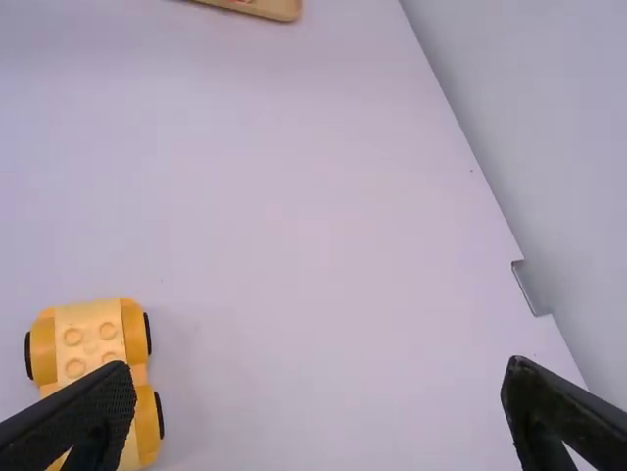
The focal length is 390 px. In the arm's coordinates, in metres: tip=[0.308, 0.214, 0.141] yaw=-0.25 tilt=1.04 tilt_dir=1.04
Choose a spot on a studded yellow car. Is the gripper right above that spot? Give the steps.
Studded yellow car: at (72, 339)
Going straight down, the gripper lands at: (197, 428)
Offset right in the picture ≈ -0.075 m
Offset up in the picture ≈ 0.036 m
Picture right, in the arm's axes = (cos(yaw), sin(yaw)) = (cos(-0.25), sin(-0.25)) = (0.969, -0.247)
Picture up, in the arm's axes = (-sin(yaw), cos(yaw)) = (0.247, 0.969)
Move = offset right * picture right + offset up * picture up = -0.075 * (0.969, -0.247) + 0.036 * (0.247, 0.969) = (-0.064, 0.053) m
Goal = tip + move = (0.308, 0.214) + (-0.064, 0.053) = (0.244, 0.267) m
Length of the move = sqrt((-0.064)^2 + 0.053^2) = 0.083 m
Lined up (within 0.02 m)? 0.083 >= 0.02, so no
